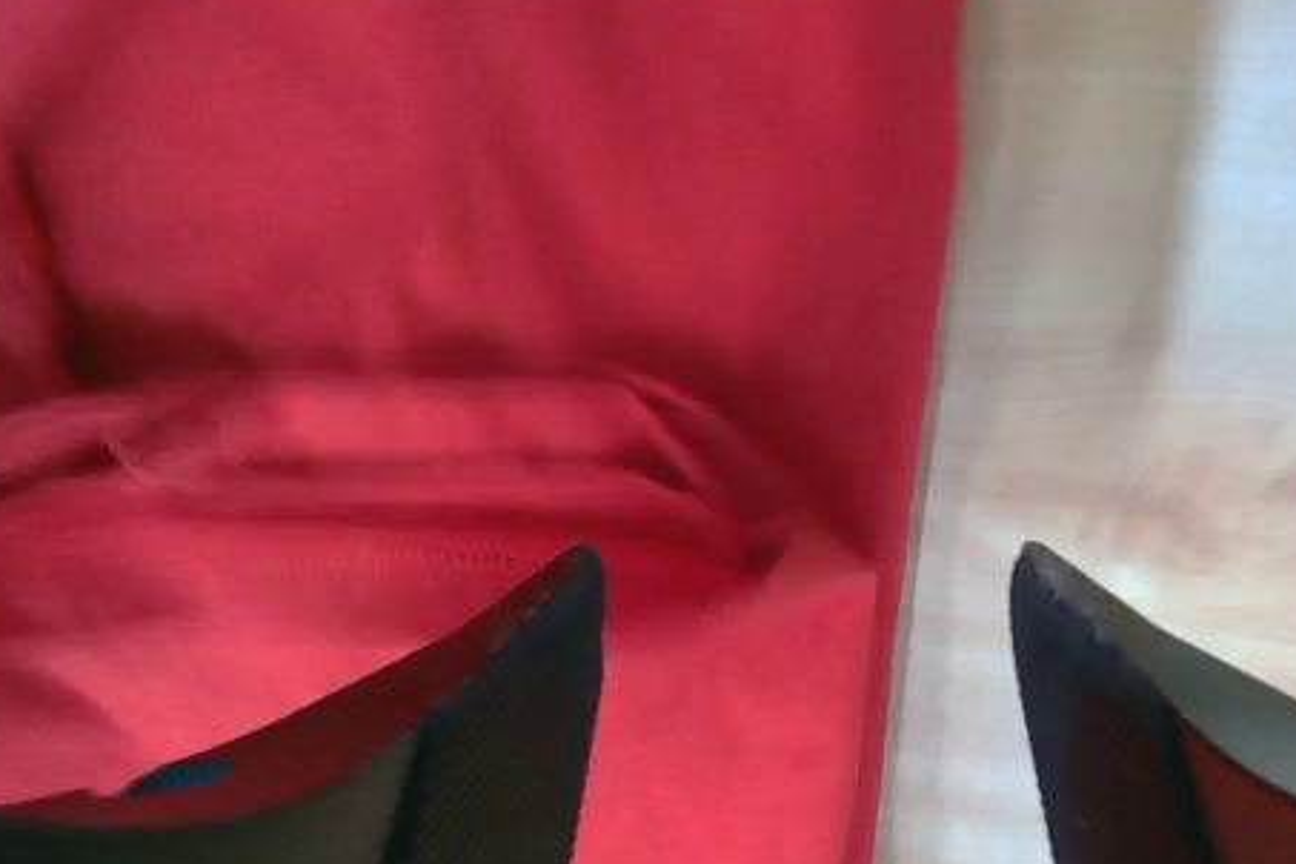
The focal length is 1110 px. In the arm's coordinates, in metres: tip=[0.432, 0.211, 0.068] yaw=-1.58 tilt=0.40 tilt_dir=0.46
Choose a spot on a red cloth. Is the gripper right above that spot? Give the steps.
Red cloth: at (439, 121)
Spot straight below the gripper: (857, 420)
Offset right in the image ≈ -0.066 m
Offset up in the image ≈ 0.046 m
Image right, in the arm's axes = (cos(yaw), sin(yaw)) = (cos(-1.58), sin(-1.58)) = (-0.009, -1.000)
Image up, in the arm's axes = (-sin(yaw), cos(yaw)) = (1.000, -0.009)
Move = offset right × image right + offset up × image up = -0.066 × (-0.009, -1.000) + 0.046 × (1.000, -0.009) = (0.047, 0.066) m
New position = tip + move = (0.432, 0.211) + (0.047, 0.066) = (0.479, 0.277) m
Distance to move = √(0.047² + 0.066²) = 0.081 m
Lined up (within 0.02 m)? 0.081 ≥ 0.02, so no
